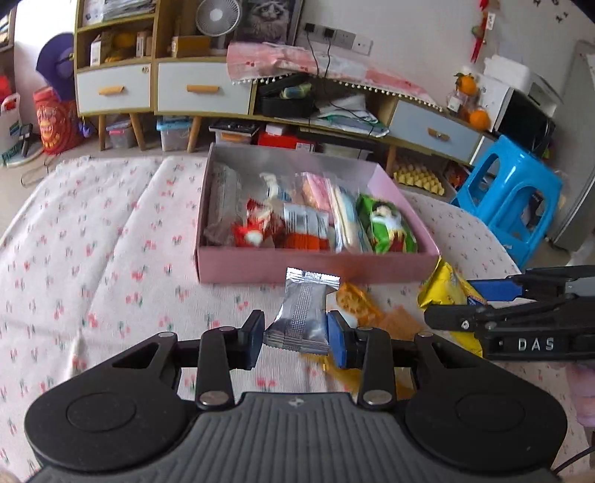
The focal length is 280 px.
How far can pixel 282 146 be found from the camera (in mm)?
1041

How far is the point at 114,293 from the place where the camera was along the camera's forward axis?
0.21m

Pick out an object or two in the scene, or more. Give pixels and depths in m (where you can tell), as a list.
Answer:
- silver snack packet (303,314): 0.150 m
- yellow bag (450,294): 0.180 m
- blue plastic stool (517,197)
- cherry-print cloth (93,260): 0.227 m
- pink box (312,266)

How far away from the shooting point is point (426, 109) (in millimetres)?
924

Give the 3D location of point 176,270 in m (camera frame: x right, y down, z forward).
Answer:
(-0.111, 0.017, 0.243)

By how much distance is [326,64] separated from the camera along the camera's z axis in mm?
835

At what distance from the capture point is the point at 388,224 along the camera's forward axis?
0.29 metres

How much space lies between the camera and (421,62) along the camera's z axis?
0.99 m

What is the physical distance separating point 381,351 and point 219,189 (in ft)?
0.84

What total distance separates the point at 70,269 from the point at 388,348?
28.8 centimetres

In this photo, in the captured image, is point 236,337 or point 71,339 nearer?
point 236,337

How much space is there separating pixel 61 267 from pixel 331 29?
1248 millimetres

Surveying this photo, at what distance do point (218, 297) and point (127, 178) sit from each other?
0.793 feet

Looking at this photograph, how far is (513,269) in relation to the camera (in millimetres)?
366

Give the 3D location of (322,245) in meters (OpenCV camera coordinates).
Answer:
(0.027, -0.007, 0.269)

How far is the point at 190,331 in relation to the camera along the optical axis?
8.04 inches

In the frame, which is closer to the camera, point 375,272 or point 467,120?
point 375,272

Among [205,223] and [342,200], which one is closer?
[205,223]
